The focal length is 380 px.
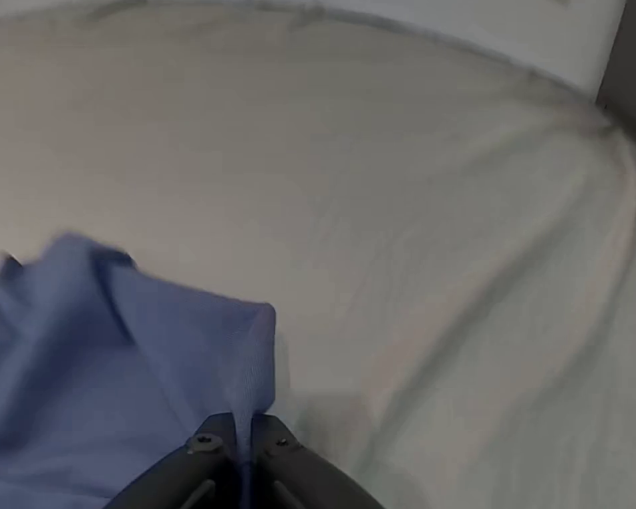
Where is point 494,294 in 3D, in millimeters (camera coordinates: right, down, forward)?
(122, 27, 247)

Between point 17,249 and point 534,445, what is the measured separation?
349 mm

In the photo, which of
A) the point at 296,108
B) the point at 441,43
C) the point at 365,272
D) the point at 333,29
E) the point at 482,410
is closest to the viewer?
the point at 482,410

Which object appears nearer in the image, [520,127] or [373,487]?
[373,487]

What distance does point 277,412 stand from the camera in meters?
0.171

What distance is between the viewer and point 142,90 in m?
0.389

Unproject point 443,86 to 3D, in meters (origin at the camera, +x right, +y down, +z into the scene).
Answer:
(0.197, -0.249, 0.526)

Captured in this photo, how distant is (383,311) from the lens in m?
0.223

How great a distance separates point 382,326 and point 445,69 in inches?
22.03

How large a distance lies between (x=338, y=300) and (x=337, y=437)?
0.267 ft

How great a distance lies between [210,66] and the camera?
458 mm

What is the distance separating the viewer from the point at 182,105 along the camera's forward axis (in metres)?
0.368

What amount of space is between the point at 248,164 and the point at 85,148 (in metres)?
0.156

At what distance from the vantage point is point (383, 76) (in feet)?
1.674

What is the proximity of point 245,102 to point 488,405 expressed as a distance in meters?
0.360

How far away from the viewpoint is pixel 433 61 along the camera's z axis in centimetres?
62.7

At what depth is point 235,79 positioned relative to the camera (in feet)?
1.421

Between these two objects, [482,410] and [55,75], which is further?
[55,75]

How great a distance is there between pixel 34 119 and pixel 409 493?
47.8cm

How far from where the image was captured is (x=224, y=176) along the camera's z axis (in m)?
0.289

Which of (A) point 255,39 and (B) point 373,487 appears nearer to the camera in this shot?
(B) point 373,487

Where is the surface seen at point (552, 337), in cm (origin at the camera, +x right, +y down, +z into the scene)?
(16.3, 5.4, 22.8)

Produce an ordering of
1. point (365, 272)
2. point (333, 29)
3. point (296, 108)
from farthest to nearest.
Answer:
point (333, 29) → point (296, 108) → point (365, 272)
